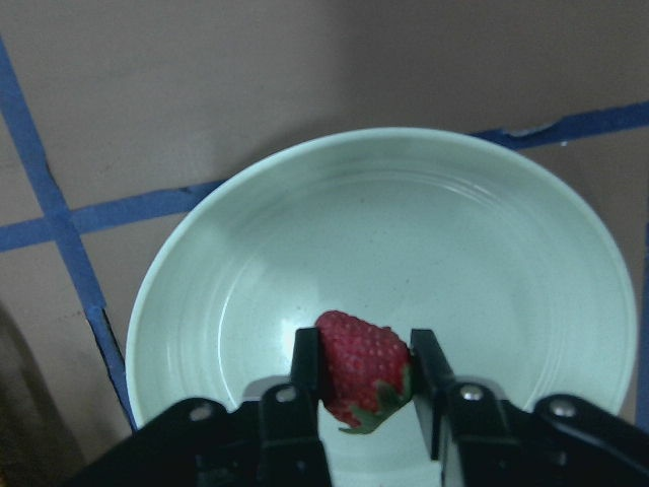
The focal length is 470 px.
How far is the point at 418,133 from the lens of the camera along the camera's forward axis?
15.2cm

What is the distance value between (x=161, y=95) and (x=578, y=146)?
0.157 meters

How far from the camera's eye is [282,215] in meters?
0.174

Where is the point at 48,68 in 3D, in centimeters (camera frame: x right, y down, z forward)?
(-9.8, -6.0, 16.3)

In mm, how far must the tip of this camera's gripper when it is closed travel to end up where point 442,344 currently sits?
55

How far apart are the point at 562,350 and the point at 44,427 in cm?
22.9

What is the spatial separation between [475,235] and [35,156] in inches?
6.56

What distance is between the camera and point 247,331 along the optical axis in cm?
19.3

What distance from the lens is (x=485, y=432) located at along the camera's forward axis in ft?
0.307

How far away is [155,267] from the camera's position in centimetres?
16.3

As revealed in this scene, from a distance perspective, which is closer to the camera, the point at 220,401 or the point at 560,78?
the point at 560,78

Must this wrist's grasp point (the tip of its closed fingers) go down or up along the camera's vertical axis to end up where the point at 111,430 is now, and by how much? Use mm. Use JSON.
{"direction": "down", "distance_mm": 47}

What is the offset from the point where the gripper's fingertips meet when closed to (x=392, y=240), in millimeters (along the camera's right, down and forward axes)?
(12, -39, 25)

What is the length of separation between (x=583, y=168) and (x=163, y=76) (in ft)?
0.530

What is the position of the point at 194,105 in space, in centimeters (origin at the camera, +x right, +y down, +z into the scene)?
(-5.0, -4.9, 17.0)

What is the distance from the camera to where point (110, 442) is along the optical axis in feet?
0.708

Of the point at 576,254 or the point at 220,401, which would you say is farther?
the point at 220,401

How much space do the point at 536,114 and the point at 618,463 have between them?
0.423 feet

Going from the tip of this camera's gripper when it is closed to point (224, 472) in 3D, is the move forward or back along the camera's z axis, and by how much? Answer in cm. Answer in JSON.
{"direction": "back", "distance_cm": 5.8}

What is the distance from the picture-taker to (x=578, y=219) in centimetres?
16.9

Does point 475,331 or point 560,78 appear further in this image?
point 475,331

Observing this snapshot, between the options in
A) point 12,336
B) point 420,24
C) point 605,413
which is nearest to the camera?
point 605,413

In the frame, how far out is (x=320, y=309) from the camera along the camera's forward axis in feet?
0.630

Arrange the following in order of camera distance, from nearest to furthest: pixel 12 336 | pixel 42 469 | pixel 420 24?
pixel 420 24, pixel 12 336, pixel 42 469

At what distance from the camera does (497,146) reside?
0.510 feet

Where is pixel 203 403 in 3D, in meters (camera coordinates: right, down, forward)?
(-0.029, 0.037, 0.107)

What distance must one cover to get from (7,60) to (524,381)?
0.775ft
